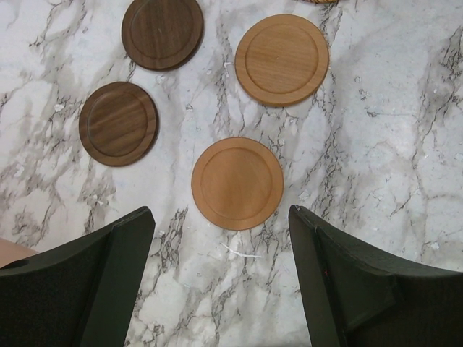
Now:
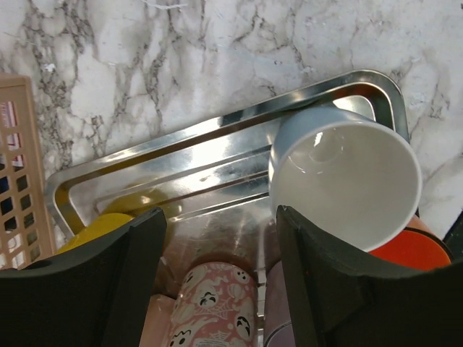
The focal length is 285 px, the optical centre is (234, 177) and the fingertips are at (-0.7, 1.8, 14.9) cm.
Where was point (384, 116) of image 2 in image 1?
out of view
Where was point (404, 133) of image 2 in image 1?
out of view
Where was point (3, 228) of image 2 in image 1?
out of view
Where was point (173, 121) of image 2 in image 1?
[229, 345]
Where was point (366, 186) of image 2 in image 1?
out of view
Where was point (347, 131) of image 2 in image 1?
out of view
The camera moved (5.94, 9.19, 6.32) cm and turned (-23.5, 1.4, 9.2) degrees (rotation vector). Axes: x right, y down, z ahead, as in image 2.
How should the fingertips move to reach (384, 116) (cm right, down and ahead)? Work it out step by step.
Same point in image 1: out of view, so can't triangulate
Estimated depth ≈ 23.1 cm
Right of the camera ≈ 12.3 cm
Down from the camera ≈ -5.0 cm
From the fingertips = (right, down, depth) − fingertips = (12.3, -5.0, 23.1) − (-0.7, 1.8, 14.9) = (13.0, -6.8, 8.2) cm
Would the fingertips close on that exact spot? no
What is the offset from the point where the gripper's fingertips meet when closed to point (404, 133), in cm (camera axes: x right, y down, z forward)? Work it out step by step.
Same point in image 1: out of view, so can't triangulate
Estimated depth ≈ 23.2 cm
Right of the camera ≈ 14.1 cm
Down from the camera ≈ -3.6 cm
From the fingertips = (right, down, depth) − fingertips = (14.1, -3.6, 23.2) − (-0.7, 1.8, 14.9) = (14.8, -5.4, 8.3) cm
Would the fingertips close on that exact spot? no
